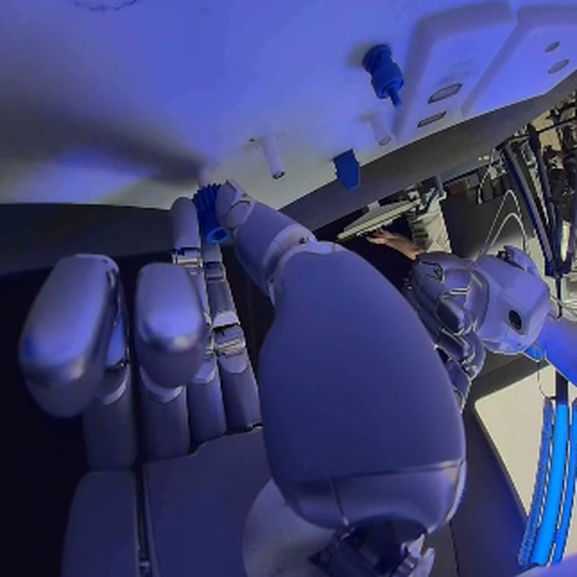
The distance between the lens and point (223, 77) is 72mm.
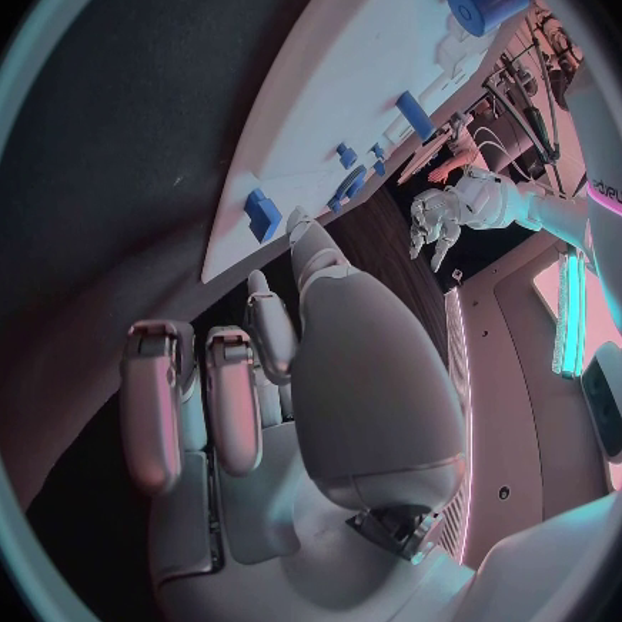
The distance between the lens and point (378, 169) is 314mm.
